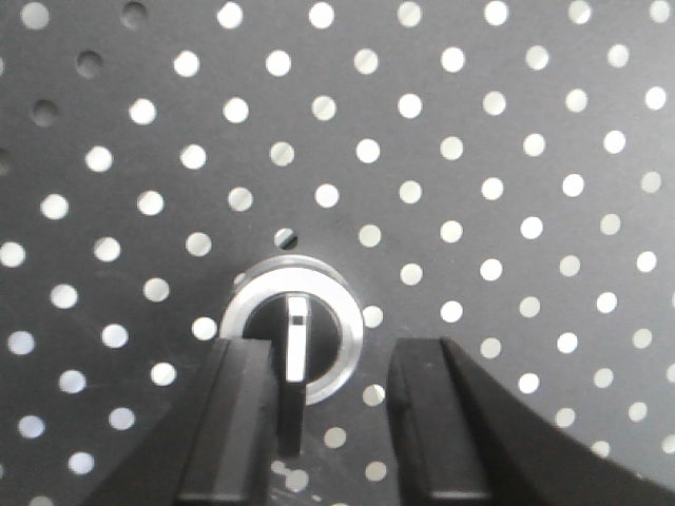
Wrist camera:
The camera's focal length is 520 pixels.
Find the distance between the pegboard at (506, 158) and the camera. Reply in plain English.
The depth at the pegboard at (506, 158) is 6.5 inches.
Depth-wise, which is further back, pixel (488, 20) or the knob at (293, 337)? Reply in plain English.
In terms of distance to the camera, between pixel (488, 20) and the knob at (293, 337) the larger belongs to pixel (488, 20).
How much further from the lens than pixel (148, 453) is pixel (367, 159)? Reply in plain English.
Relative to pixel (148, 453), pixel (367, 159) is further back by 3.0 inches.
